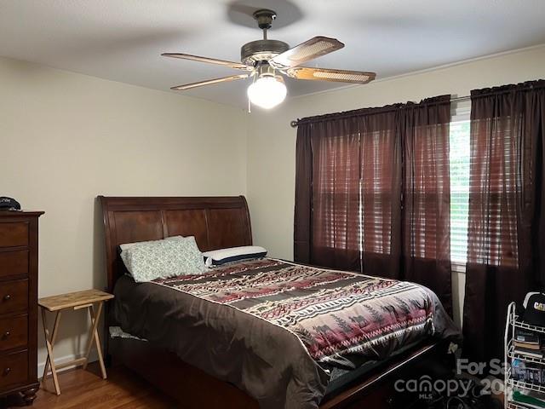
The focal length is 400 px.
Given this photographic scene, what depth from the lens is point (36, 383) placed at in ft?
8.81

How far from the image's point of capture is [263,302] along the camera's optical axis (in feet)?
7.89

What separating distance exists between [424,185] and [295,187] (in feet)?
4.44

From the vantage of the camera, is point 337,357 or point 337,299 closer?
point 337,357

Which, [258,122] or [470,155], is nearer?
[470,155]

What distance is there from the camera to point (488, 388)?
288 cm

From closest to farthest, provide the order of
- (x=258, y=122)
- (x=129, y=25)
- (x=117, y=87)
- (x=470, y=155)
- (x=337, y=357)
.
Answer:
(x=337, y=357) < (x=129, y=25) < (x=470, y=155) < (x=117, y=87) < (x=258, y=122)

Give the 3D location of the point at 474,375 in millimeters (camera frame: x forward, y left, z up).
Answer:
(2980, -1525, -1287)

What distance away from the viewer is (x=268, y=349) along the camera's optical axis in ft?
6.43

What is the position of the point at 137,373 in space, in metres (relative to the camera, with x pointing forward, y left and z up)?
(3.04, 1.04, -1.30)

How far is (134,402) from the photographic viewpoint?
9.11 feet

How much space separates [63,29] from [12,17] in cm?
26

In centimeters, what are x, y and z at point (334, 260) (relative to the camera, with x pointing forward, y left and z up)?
(380, -59, -54)

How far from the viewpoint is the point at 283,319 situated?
6.80ft

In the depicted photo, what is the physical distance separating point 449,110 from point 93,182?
119 inches

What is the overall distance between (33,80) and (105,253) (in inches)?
59.8

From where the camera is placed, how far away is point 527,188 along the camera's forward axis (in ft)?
8.89

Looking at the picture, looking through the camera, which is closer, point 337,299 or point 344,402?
point 344,402

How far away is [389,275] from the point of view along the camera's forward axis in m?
3.37

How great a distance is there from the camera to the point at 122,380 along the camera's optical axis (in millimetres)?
3111

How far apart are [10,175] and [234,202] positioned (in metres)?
2.13

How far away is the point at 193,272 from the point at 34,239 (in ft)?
3.91

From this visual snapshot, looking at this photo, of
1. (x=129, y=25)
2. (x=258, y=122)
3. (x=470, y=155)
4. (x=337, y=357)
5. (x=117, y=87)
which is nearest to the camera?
(x=337, y=357)
